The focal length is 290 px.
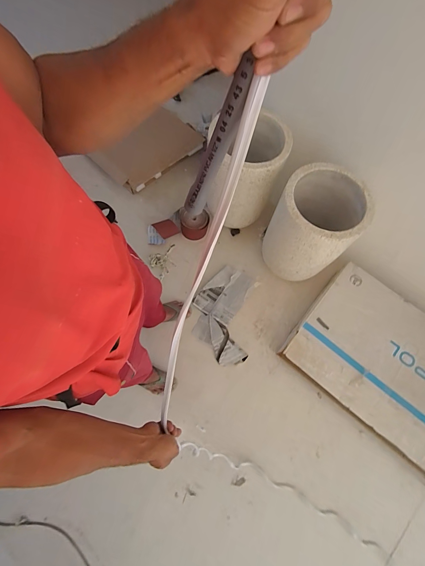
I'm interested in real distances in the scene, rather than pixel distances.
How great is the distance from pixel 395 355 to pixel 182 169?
145.5 centimetres

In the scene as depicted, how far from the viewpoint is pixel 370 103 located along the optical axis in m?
1.077

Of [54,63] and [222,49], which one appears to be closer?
[222,49]

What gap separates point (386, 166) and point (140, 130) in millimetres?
1236

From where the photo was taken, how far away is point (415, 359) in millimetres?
1299

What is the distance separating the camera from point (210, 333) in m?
1.376

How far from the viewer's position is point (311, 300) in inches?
55.49

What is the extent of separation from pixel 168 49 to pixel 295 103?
1.132 meters

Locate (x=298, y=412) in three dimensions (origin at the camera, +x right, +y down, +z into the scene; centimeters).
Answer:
(38.9, 58.6, 131.0)

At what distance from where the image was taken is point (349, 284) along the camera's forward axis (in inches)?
55.03

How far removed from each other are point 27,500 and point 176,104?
2280 mm

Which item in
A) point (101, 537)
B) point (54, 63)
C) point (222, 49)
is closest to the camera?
point (222, 49)

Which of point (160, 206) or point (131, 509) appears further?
point (160, 206)

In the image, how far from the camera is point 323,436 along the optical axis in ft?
4.168

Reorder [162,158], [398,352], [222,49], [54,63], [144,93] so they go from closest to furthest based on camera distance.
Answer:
1. [222,49]
2. [144,93]
3. [54,63]
4. [398,352]
5. [162,158]

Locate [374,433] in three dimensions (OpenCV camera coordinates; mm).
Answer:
(728, 679, 1301)

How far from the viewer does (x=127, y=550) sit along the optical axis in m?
1.134

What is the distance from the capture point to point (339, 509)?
1.171 m

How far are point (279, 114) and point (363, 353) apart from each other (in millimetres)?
1102

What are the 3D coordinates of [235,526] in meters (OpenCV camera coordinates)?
(0.092, 0.982, 1.167)

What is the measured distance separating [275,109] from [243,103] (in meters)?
1.106

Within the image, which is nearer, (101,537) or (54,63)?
(54,63)

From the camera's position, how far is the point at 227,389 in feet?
4.285
